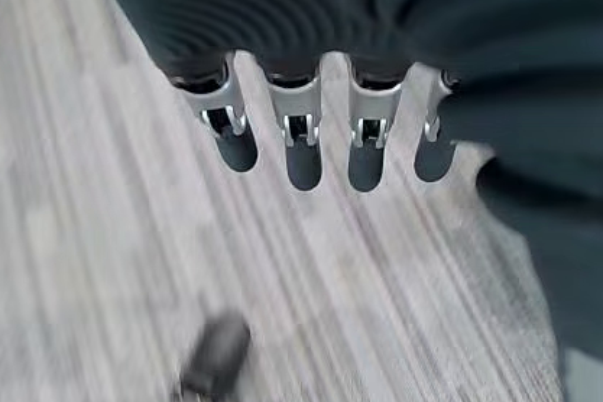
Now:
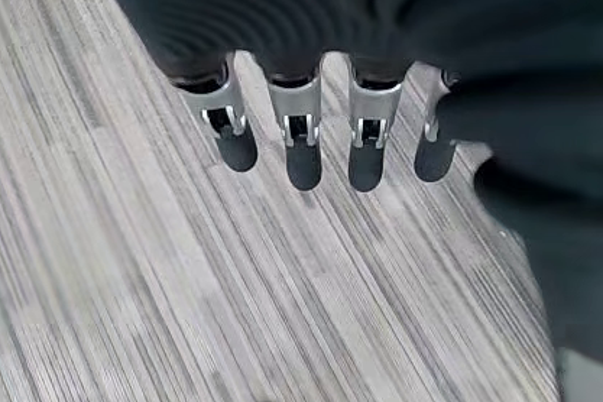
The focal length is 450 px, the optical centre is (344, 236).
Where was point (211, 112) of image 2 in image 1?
on the gripper
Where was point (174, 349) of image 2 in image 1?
[167, 264]
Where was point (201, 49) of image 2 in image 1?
on the gripper
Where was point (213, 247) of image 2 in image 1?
[213, 181]
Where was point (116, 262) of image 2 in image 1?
[125, 183]
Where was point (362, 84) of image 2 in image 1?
on the gripper
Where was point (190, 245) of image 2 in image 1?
[192, 176]
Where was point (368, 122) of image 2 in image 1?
on the gripper
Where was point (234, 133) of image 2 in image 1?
on the gripper
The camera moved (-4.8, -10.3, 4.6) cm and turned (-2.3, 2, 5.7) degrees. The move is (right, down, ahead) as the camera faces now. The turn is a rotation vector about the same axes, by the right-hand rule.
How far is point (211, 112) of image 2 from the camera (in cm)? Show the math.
Same point in image 1: it moves with the camera, so can't triangulate
Estimated depth ≈ 15.3 cm
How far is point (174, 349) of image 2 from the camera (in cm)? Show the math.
Same point in image 1: (167, 264)
Lens distortion: small
Without the rotation = (167, 264) rotated by (2.3, -2, -5.7) degrees = (152, 265)
Disparity in y = 265 − 349 = -84 px
Pixels from centre = 265 − 236 = 29 px
Depth = (focal length × move down − pixels from centre × move ahead) ÷ disparity = (450 × (-10.3) − 29 × 4.6) ÷ (-84) = (-4635 − 133.4) ÷ (-84) = -4768.4 ÷ (-84) = 56.8 cm
